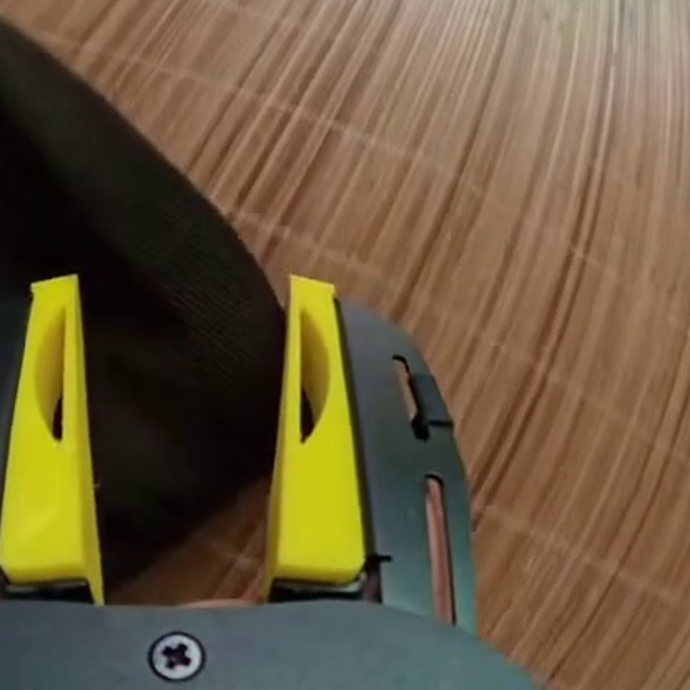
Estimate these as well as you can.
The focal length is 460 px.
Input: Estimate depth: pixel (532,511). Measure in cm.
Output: That's 21.2cm.
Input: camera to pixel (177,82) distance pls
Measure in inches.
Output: I'd say 7.9in.
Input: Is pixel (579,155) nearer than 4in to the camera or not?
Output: Nope
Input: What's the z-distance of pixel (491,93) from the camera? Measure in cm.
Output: Roughly 22.2cm from the viewpoint.
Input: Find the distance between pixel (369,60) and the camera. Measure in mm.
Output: Depth: 215mm.
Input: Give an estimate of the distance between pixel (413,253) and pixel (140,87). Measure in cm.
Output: Straight line: 16.1cm.
